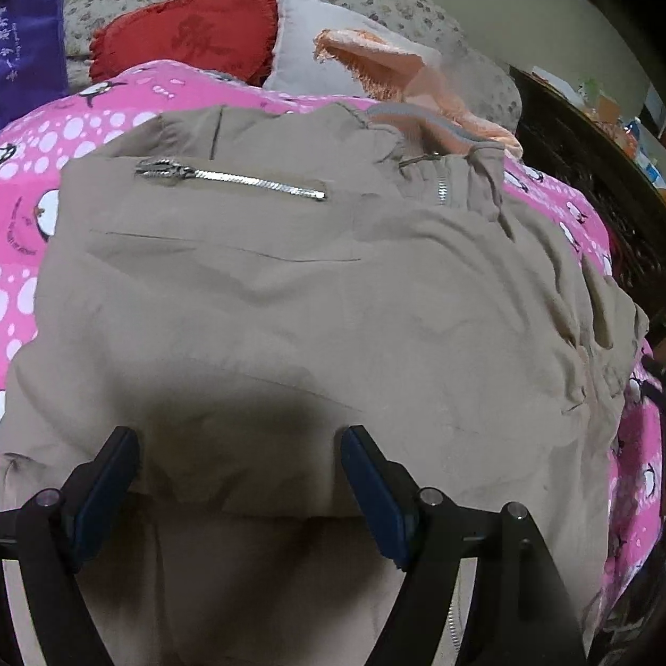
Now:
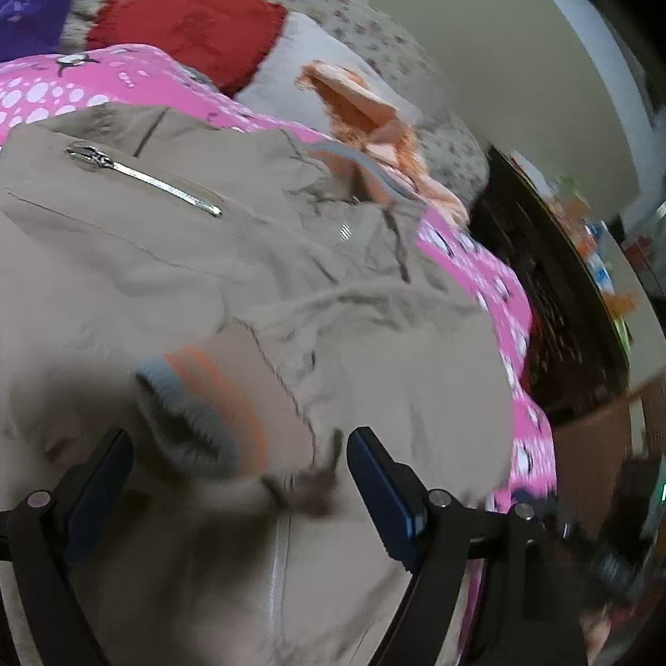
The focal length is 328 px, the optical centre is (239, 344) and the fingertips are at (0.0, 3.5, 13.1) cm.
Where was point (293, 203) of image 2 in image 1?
[384, 172]
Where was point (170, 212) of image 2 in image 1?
[272, 207]
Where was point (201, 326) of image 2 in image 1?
[344, 318]
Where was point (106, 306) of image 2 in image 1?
[237, 323]
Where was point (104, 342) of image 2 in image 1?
[244, 360]
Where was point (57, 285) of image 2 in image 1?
[176, 314]
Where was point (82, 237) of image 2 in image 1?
[187, 257]
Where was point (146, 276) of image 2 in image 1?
[270, 280]
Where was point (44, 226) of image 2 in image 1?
[140, 255]
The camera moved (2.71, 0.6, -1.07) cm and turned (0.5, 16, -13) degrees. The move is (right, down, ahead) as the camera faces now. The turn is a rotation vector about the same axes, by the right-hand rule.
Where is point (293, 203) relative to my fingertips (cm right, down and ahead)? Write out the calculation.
In image 1: (384, 172)
Lens distortion: too large to triangulate
Depth by eye ≈ 20.9 cm
Right of the camera ≈ 3.7 cm
Down from the camera ≈ -9.7 cm
Offset = (right, down, depth) − fingertips = (3.7, -9.7, 20.9) − (0.0, 3.5, 13.1) = (3.7, -13.2, 7.8) cm
Between the fingers? no
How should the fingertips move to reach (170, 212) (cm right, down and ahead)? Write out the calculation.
In image 1: (272, 207)
Lens distortion: too large to triangulate
Depth by eye ≈ 17.3 cm
Right of the camera ≈ -3.9 cm
Down from the camera ≈ -7.5 cm
Offset = (right, down, depth) − fingertips = (-3.9, -7.5, 17.3) − (0.0, 3.5, 13.1) = (-3.9, -11.0, 4.2) cm
Between the fingers? no
